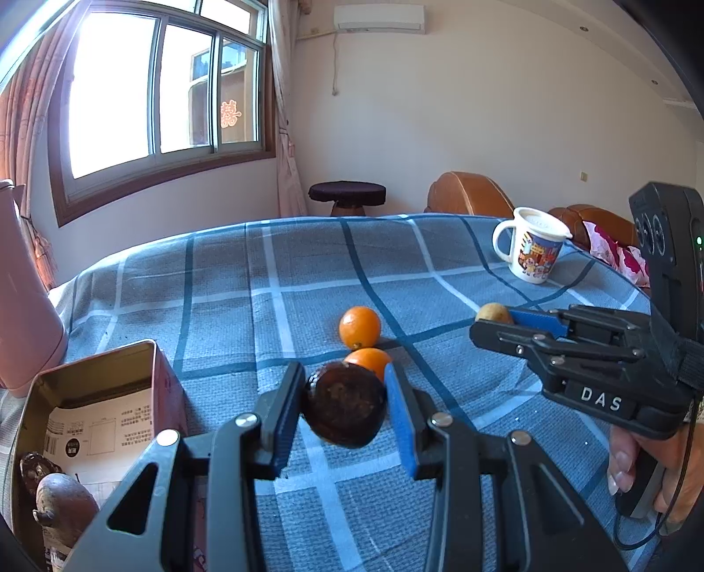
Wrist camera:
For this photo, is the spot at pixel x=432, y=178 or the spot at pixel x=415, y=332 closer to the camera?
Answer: spot at pixel x=415, y=332
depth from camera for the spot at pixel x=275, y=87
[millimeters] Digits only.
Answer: 1636
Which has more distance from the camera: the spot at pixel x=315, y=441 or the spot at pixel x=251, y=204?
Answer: spot at pixel x=251, y=204
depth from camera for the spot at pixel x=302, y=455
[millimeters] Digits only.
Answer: 146
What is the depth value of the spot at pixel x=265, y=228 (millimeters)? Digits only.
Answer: 333
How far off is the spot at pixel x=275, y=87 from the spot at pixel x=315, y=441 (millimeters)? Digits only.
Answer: 2418
